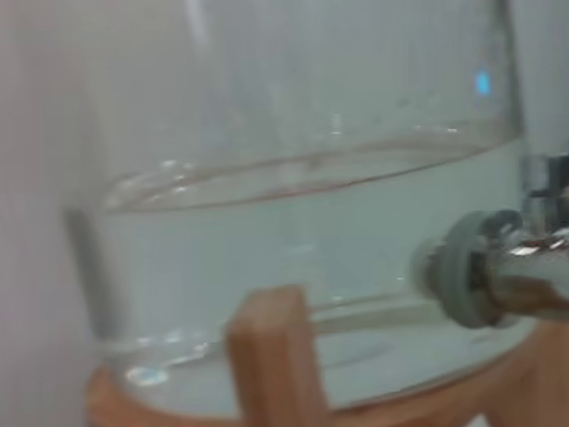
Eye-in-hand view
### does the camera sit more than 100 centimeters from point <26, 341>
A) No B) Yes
A

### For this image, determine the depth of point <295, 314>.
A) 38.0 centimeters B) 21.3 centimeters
B

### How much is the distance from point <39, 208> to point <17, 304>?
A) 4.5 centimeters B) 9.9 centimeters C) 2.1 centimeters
A

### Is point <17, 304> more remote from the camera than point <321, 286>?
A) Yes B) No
A

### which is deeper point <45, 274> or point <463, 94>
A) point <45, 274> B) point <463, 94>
A

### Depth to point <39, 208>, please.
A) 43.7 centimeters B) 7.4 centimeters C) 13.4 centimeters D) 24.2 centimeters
A

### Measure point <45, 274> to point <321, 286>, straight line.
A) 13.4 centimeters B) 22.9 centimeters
B

